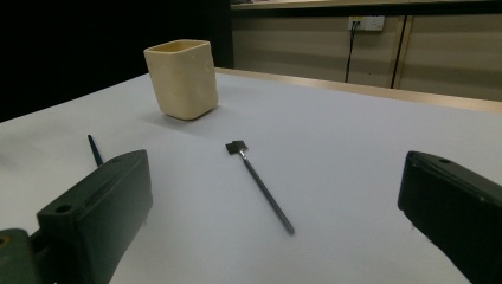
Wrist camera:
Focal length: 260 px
Any idea how wide the cup is?
1) 8.3 in 2) 3.8 in
Answer:
2
Can you tell how far the cup is from the camera?
1) 31.2 in 2) 14.4 in
Answer:
2
